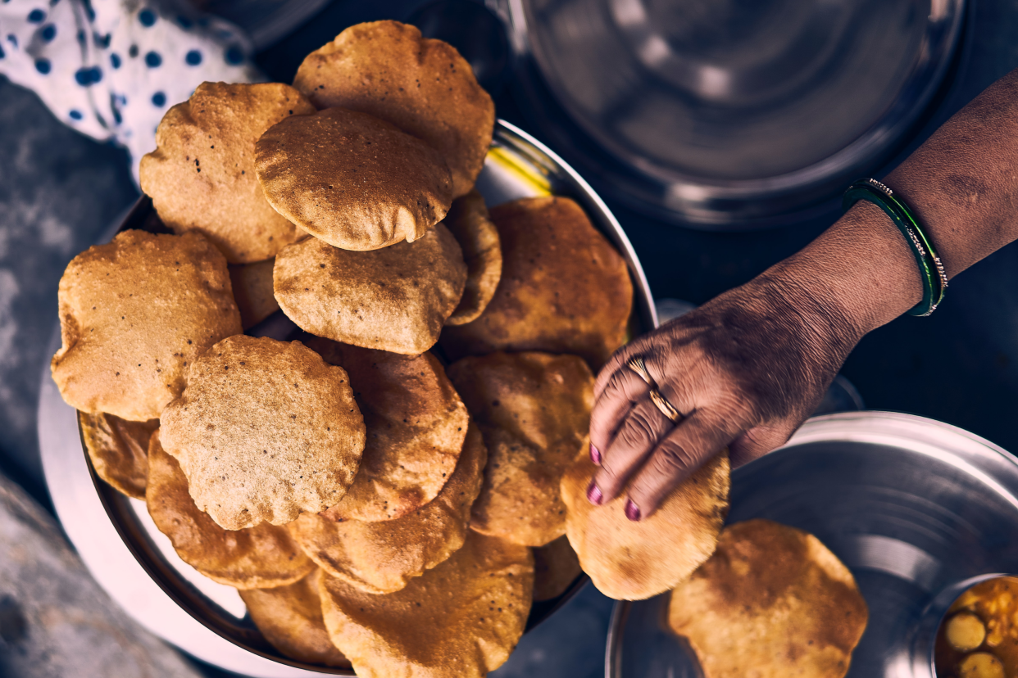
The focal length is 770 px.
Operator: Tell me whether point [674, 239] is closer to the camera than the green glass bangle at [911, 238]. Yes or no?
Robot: no
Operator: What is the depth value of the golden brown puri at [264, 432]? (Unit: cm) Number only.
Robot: 36.8
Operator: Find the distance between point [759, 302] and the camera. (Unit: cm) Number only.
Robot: 39.4
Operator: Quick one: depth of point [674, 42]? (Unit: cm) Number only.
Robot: 50.9
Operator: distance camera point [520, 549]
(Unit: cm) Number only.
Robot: 42.4
